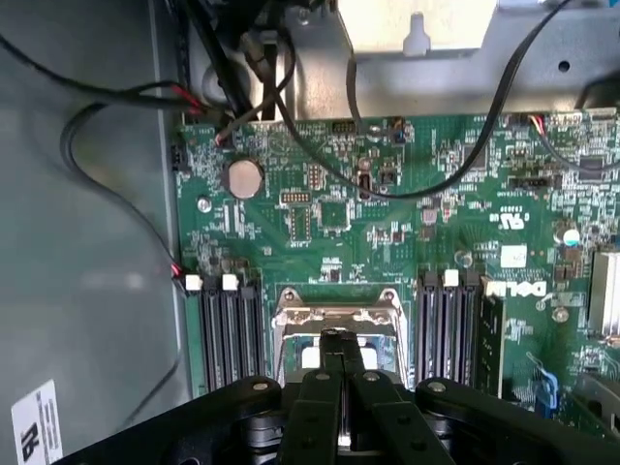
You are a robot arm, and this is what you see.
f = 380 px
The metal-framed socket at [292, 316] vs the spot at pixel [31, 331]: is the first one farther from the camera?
Yes.
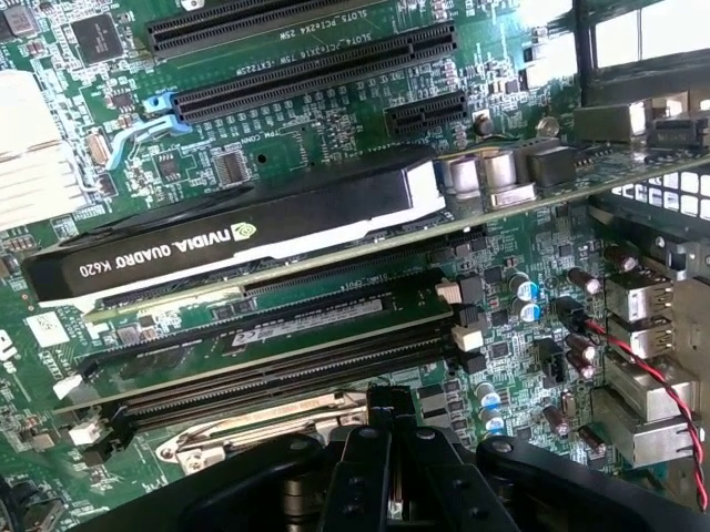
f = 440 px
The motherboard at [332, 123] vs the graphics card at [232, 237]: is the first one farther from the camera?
Yes.
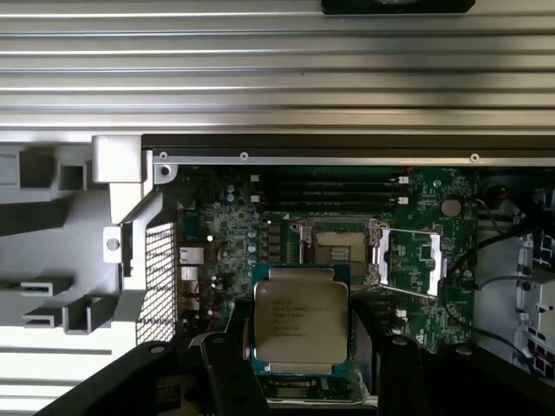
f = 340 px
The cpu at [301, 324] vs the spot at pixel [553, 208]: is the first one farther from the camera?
No.
